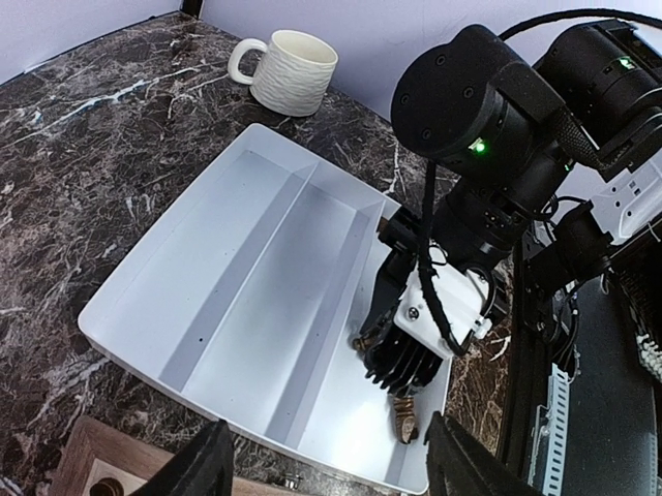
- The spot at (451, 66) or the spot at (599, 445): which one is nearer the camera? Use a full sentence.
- Of the spot at (599, 445) and the spot at (451, 66), the one nearer the lens is the spot at (451, 66).
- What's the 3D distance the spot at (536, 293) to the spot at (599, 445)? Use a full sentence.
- A string stretched from the spot at (536, 293) to the spot at (599, 445) would measure 0.250 m.
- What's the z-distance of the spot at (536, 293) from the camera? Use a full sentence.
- The z-distance from the camera to the spot at (536, 293) is 0.432 m.
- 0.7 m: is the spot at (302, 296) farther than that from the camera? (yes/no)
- No.
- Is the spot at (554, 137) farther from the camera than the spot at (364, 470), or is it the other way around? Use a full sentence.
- When the spot at (554, 137) and the spot at (364, 470) are compared by camera distance, the farther is the spot at (364, 470).
